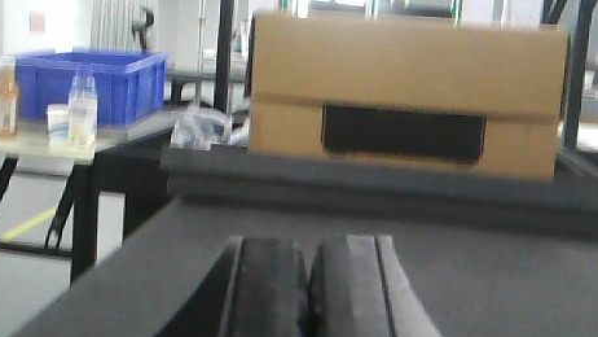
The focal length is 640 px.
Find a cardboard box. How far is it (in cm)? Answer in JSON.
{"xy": [434, 95], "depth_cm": 94.0}
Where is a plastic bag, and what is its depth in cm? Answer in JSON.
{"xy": [201, 127], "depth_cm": 148.2}
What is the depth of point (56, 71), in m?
1.55
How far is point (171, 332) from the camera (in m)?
0.09
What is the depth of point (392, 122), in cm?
95.3
